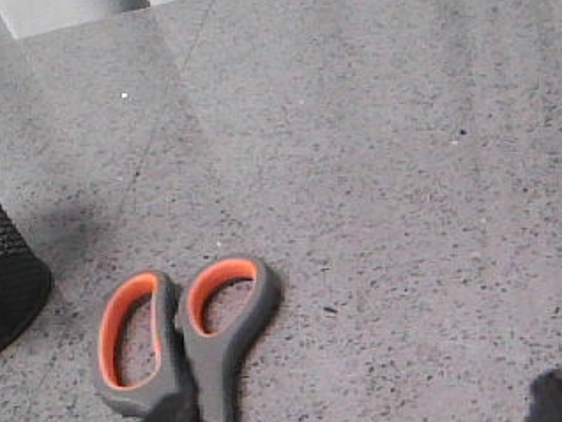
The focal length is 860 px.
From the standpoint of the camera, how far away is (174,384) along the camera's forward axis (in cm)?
32.6

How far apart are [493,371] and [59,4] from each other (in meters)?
0.519

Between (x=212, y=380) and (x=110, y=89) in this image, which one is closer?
(x=212, y=380)

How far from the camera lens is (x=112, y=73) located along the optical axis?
601 mm

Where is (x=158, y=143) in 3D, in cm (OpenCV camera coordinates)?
(-6.9, -3.8, 50.3)

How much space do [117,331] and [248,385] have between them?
76 mm

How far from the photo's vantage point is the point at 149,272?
0.383 meters

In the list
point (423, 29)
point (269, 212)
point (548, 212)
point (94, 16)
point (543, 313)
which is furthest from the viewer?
point (94, 16)

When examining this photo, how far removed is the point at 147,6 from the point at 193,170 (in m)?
0.289

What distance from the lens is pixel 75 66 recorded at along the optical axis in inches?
24.90

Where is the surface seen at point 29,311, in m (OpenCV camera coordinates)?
(-0.113, 0.045, 0.406)

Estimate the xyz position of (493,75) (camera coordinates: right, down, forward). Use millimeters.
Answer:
(110, -71, 441)

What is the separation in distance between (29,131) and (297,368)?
318mm

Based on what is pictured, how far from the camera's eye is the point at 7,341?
39.6 cm

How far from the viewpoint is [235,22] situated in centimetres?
60.6

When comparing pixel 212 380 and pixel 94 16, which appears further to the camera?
pixel 94 16

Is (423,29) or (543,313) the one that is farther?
(423,29)

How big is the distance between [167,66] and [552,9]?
0.826 feet

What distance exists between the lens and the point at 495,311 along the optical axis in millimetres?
310

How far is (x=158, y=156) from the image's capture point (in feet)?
1.607

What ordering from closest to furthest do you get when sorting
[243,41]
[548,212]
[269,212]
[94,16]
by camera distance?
[548,212]
[269,212]
[243,41]
[94,16]

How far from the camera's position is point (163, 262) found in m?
0.408

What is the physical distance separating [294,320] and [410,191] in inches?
3.35
